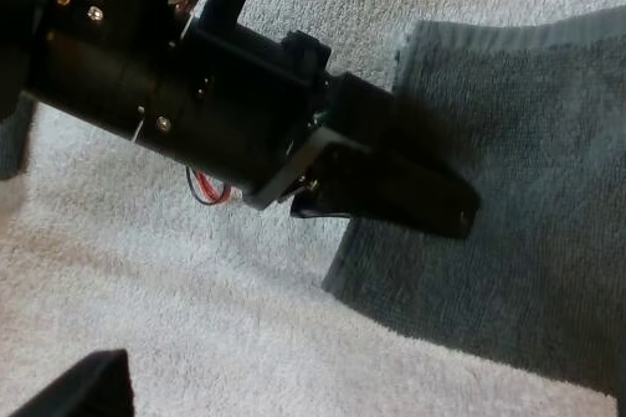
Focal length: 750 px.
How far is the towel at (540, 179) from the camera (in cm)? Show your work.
True size ≈ 15.9 cm
Opposite edges: (489, 356), (589, 16)
Size in the image = √((589 - 489)² + (356 - 16)²) = 354 px
Distance from the camera = focal length × true size / size in the image = 750 × 15.9 / 354 = 33.7 cm
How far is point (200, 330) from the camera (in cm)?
41.3
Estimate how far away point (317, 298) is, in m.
0.383
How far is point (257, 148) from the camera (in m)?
0.274
